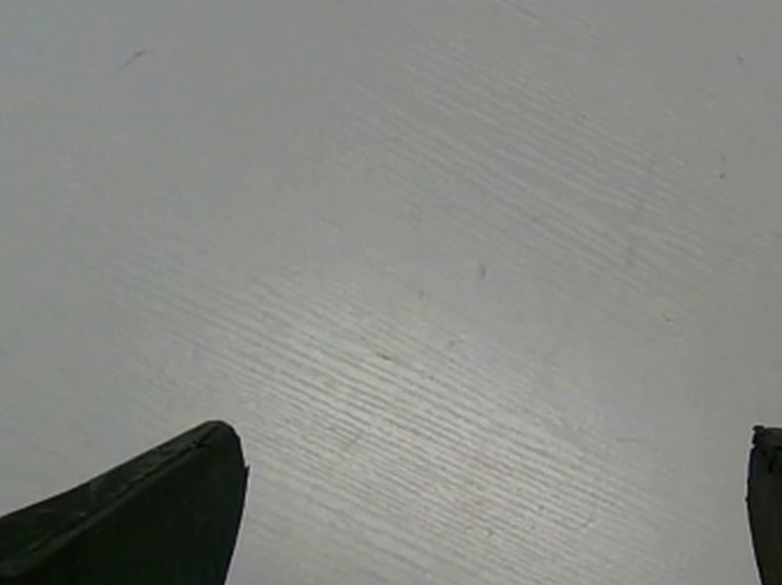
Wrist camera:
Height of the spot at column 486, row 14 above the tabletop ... 0.0 centimetres
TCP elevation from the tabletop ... 18.7 centimetres
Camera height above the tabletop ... 33.3 centimetres
